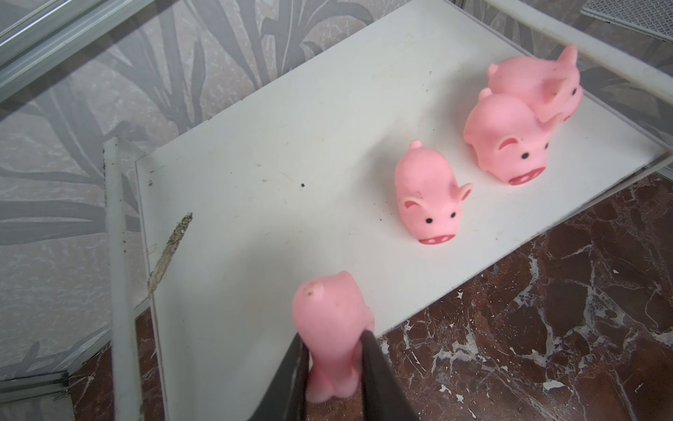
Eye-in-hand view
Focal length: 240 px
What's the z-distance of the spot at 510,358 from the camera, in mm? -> 368mm
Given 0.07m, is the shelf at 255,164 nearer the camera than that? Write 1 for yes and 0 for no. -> 0
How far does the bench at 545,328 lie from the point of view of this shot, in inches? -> 14.7in
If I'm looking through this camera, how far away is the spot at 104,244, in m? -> 0.409m
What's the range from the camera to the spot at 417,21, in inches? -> 7.7in
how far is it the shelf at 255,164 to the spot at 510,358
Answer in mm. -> 459mm
